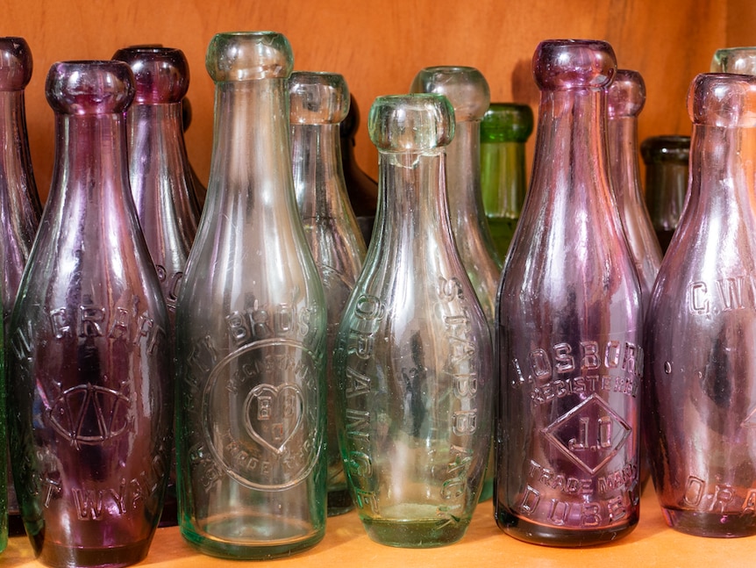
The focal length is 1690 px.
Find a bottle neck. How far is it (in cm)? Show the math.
Location: (251, 144)
Edges: (249, 211), (253, 81)
Size in pixels = √((253 - 249)² + (211 - 81)²) = 130 px
Physical size ≈ 5.7 cm
Distance = focal length × physical size / size in pixels = 1690 × 5.7 / 130 = 74.1 cm
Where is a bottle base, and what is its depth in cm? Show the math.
Location: (249, 544)
Edges: (182, 535), (319, 541)
Size in pixels = √((319 - 182)² + (541 - 535)²) = 137 px
Physical size ≈ 5.9 cm
Distance = focal length × physical size / size in pixels = 1690 × 5.9 / 137 = 72.8 cm
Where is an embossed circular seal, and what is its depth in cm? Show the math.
Location: (265, 414)
Edges: (263, 488), (265, 341)
Size in pixels = √((265 - 263)² + (488 - 341)²) = 147 px
Physical size ≈ 6.4 cm
Distance = focal length × physical size / size in pixels = 1690 × 6.4 / 147 = 73.6 cm
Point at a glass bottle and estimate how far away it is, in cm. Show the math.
Location: (251, 326)
Edges: (251, 36), (251, 554)
Size in pixels = 554 - 36 = 518 px
Physical size ≈ 22.6 cm
Distance = focal length × physical size / size in pixels = 1690 × 22.6 / 518 = 73.7 cm
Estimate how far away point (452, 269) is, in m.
0.757
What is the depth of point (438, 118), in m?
0.734
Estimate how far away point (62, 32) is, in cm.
84.5
